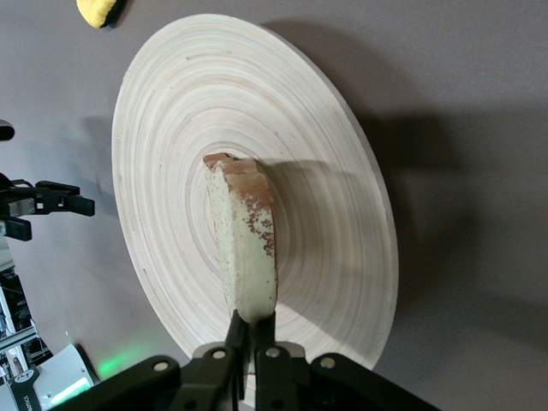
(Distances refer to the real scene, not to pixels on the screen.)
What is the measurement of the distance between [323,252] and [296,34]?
0.143 m

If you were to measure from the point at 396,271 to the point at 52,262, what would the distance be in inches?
35.54

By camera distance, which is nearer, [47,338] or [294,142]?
[294,142]

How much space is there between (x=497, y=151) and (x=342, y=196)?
0.257 feet

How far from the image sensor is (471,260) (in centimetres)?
17.8

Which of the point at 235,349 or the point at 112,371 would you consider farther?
the point at 112,371

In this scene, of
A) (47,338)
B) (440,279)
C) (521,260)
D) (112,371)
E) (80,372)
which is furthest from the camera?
(47,338)

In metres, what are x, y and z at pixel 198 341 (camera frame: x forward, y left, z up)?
(0.321, 0.076, -0.131)

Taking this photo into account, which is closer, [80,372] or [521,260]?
[521,260]

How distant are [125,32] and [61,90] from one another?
8.99 inches

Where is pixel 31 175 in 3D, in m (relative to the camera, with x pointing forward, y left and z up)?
(0.741, 0.553, 0.072)

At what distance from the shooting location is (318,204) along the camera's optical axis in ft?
0.685

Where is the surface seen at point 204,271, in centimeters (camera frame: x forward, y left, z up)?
(31.7, 6.9, -6.1)

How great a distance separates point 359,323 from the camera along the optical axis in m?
0.193

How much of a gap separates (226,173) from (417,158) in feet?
0.346

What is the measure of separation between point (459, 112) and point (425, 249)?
78 mm

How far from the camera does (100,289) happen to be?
61.3 centimetres

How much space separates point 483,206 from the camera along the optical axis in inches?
6.60

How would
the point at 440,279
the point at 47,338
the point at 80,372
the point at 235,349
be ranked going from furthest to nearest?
the point at 47,338, the point at 80,372, the point at 440,279, the point at 235,349

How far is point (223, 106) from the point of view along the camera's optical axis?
0.793ft

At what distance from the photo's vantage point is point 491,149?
0.523ft

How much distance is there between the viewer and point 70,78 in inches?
18.21

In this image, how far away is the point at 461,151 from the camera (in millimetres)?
168
